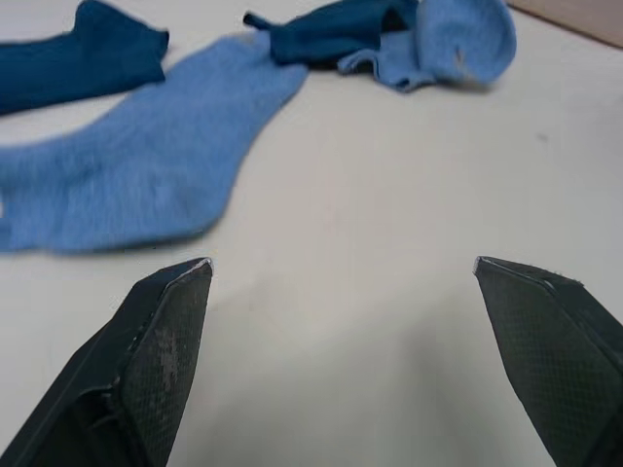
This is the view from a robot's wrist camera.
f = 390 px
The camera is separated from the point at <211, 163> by 16.4 centimeters.
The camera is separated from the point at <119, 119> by 17.6 centimeters.
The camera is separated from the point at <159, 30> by 24.6 centimeters.
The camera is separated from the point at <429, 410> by 10.4 centimeters.
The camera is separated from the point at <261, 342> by 11.3 centimeters.
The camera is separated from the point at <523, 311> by 7.9 centimeters.
